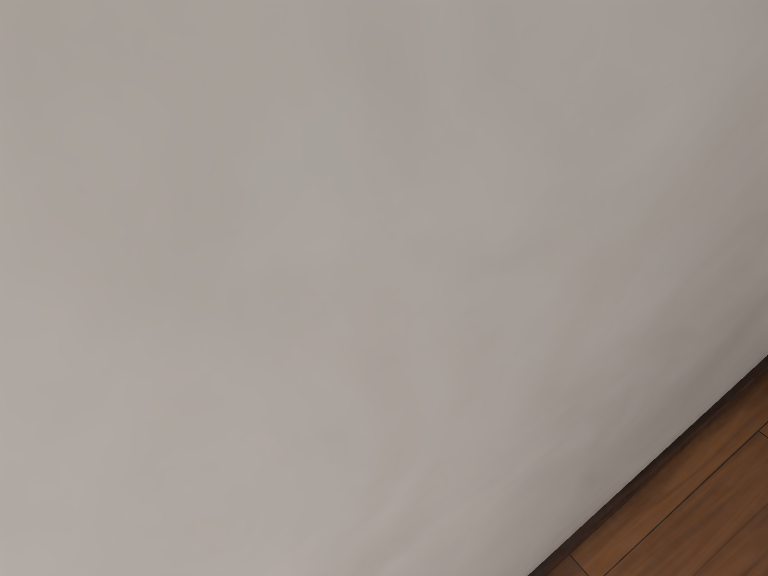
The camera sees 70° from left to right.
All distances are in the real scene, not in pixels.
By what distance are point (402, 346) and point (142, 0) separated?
14.19 inches

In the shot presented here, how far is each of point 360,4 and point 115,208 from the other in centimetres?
18.0

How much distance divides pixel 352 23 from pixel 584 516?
1453 millimetres

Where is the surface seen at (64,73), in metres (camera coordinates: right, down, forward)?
(-0.148, -0.100, 0.254)

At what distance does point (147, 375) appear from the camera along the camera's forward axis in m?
0.380

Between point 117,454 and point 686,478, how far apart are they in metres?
1.593

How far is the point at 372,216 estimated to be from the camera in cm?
41.3

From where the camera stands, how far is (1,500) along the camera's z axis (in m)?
0.371

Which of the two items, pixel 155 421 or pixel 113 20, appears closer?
pixel 113 20

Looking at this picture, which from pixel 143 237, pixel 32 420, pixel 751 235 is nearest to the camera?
pixel 143 237

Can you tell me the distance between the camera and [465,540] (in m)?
0.989

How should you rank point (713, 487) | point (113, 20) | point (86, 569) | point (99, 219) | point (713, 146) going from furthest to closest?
1. point (713, 487)
2. point (713, 146)
3. point (86, 569)
4. point (99, 219)
5. point (113, 20)

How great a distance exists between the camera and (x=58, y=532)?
41.8 cm

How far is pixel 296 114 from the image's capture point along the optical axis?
331 millimetres

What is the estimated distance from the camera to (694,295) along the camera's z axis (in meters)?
0.924

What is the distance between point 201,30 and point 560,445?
914 millimetres

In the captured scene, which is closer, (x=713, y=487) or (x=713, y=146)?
(x=713, y=146)

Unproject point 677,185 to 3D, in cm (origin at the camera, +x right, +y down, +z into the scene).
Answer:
(35.4, -12.4, 66.1)

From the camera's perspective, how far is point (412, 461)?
687mm

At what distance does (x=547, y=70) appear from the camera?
0.428 meters

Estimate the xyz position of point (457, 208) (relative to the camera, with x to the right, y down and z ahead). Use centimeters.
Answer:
(6.2, -6.7, 46.1)

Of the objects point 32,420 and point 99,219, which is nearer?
point 99,219

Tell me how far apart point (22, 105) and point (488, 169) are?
32.5 cm
